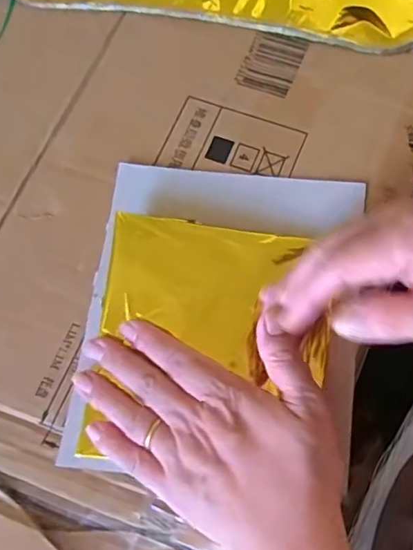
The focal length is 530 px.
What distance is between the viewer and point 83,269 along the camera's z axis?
0.359 m

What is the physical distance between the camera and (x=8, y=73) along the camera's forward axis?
1.383 feet

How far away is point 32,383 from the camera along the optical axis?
1.099ft

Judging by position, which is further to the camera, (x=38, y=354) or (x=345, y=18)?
(x=345, y=18)

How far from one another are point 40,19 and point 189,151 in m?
0.170

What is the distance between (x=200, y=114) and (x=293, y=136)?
6.8cm

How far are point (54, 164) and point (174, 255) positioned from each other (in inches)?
4.59

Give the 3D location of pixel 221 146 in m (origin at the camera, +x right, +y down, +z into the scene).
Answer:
(0.012, -0.088, 0.370)

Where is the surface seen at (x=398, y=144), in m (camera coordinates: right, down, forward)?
(0.132, -0.089, 0.351)

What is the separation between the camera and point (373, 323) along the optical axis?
0.802 feet

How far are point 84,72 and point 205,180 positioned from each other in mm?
130

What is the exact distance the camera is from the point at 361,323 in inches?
9.75

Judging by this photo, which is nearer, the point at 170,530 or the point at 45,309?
the point at 170,530

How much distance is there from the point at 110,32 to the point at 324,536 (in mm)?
370

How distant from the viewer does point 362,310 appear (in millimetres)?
246

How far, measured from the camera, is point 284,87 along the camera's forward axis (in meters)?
0.382

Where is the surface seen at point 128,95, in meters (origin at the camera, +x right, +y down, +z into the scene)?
(-0.052, -0.128, 0.397)

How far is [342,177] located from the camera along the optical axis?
1.147ft

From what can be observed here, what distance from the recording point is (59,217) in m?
0.371

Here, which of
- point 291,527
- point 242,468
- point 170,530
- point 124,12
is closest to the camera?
point 291,527

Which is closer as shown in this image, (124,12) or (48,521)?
(48,521)

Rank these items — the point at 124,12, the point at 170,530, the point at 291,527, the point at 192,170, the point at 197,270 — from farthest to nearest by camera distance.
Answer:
the point at 124,12
the point at 192,170
the point at 197,270
the point at 170,530
the point at 291,527

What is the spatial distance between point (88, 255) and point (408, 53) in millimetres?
266
